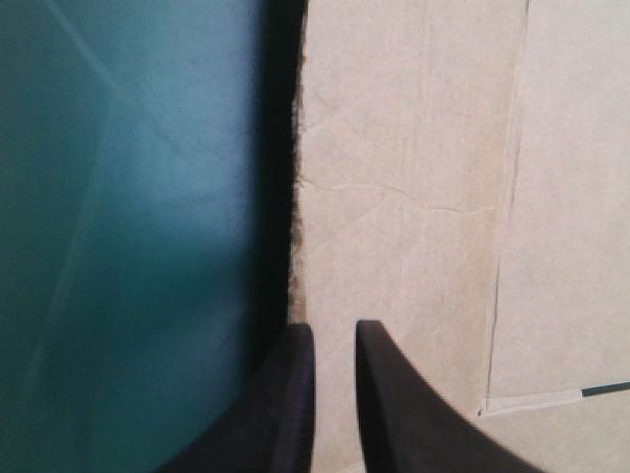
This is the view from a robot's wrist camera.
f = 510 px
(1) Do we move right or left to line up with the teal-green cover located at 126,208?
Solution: Left
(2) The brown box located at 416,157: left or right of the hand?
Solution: Right
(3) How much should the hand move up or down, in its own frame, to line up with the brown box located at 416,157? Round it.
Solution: Up: 3 cm
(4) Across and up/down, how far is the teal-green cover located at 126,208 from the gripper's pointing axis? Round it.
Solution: Left: 6 cm / up: 2 cm
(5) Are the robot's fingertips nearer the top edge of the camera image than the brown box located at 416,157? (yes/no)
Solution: No
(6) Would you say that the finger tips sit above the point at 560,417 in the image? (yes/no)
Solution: Yes
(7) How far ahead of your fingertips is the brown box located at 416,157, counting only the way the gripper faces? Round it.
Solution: About 8 cm
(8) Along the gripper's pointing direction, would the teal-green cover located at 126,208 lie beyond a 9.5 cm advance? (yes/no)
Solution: No
